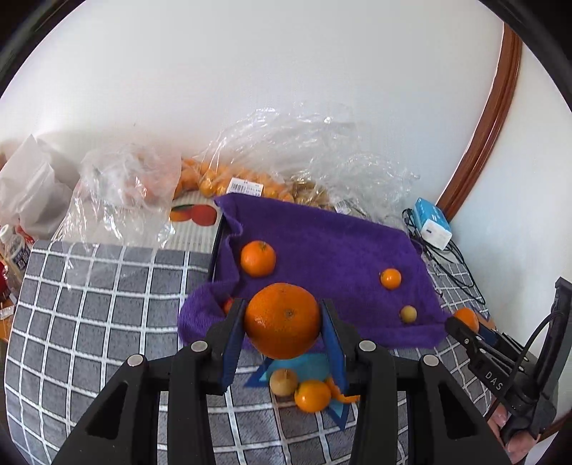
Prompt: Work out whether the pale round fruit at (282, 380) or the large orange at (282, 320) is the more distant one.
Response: The pale round fruit is further.

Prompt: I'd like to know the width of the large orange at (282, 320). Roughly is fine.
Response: About 38 millimetres across.

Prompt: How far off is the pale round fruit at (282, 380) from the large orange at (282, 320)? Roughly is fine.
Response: Close to 110 millimetres.

